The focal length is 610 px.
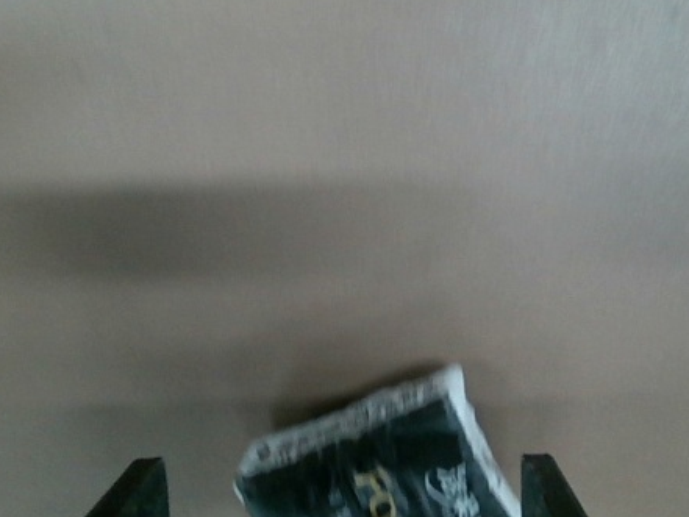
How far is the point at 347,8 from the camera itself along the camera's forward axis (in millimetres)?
174

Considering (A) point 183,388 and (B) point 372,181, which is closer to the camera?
(B) point 372,181

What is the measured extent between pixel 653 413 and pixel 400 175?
0.366ft

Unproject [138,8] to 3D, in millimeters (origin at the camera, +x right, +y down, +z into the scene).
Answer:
(-61, -74, 181)

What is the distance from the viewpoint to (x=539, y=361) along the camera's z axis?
0.620 ft

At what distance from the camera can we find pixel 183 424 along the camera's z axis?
0.678 feet

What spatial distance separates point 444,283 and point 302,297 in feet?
0.15

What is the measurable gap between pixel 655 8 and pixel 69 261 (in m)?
0.19

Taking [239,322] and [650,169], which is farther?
[239,322]

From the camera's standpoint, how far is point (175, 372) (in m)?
0.20

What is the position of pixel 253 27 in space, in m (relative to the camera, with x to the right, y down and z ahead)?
(-0.026, -0.068, 0.178)

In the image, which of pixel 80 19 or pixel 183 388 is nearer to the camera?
pixel 80 19

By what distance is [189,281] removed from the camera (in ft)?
0.64

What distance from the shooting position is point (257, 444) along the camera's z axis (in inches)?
7.81

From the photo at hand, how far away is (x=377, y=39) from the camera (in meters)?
0.17

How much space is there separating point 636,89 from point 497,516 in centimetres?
12.9

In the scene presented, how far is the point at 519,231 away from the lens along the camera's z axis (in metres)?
0.18

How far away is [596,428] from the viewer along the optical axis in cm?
19.1

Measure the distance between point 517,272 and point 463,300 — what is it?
19 millimetres

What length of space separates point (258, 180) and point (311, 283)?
36 millimetres

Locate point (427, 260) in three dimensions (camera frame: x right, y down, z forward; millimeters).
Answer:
(26, 0, 186)
